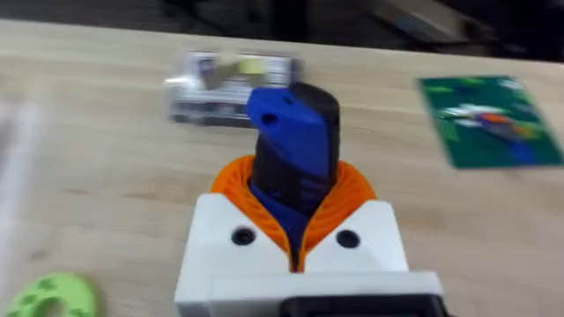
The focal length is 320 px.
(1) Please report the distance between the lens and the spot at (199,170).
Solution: 44.4 cm
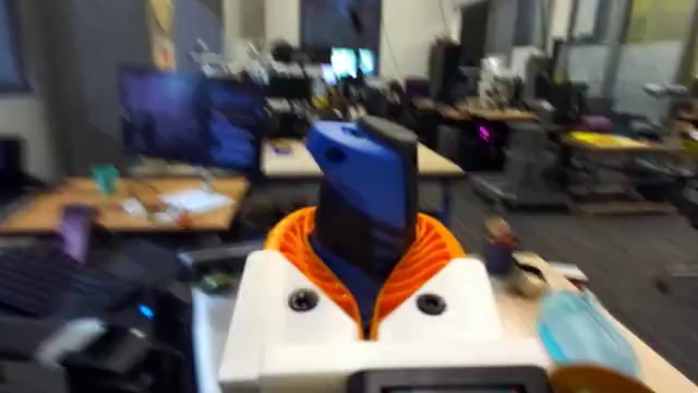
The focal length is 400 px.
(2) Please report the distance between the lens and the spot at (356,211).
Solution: 15.5 cm
